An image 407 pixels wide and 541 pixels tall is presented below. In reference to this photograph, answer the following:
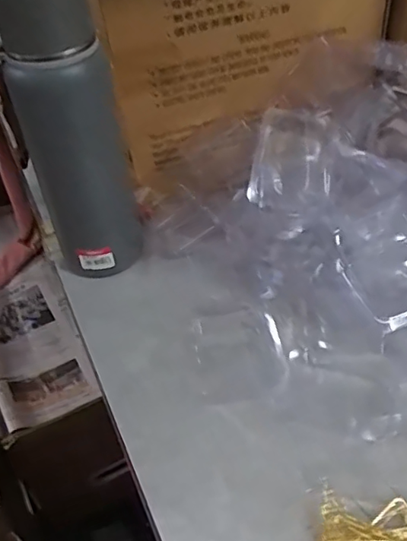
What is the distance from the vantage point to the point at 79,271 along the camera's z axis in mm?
551

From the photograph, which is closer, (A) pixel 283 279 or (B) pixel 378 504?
(B) pixel 378 504

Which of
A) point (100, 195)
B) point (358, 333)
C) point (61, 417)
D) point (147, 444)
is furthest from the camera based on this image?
point (61, 417)

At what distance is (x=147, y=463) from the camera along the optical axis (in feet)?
1.355

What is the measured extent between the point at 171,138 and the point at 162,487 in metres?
0.332

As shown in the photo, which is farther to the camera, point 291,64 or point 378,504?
point 291,64

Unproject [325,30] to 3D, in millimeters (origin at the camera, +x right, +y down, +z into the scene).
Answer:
(119, -235, 535)

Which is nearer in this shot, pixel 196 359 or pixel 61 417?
pixel 196 359

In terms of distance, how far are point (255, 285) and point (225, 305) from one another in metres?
0.034

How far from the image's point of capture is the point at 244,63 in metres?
0.537

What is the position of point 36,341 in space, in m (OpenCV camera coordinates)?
(-0.289, 0.123, 0.957)

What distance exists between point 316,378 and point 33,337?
0.652m

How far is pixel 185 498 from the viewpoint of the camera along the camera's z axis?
0.393m

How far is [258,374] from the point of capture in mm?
458

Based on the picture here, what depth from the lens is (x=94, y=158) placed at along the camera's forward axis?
0.484 m

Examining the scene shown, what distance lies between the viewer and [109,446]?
0.976 meters

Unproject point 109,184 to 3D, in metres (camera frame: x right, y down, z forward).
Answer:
(-0.087, -0.080, 0.508)

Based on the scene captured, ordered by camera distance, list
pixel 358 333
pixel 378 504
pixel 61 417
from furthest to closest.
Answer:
pixel 61 417 > pixel 358 333 > pixel 378 504

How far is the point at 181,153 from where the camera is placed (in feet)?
1.894

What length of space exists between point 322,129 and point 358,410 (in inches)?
9.67

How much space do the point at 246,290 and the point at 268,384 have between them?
9.4cm

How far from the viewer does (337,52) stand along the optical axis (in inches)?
21.61

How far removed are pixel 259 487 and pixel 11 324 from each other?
28.42 inches
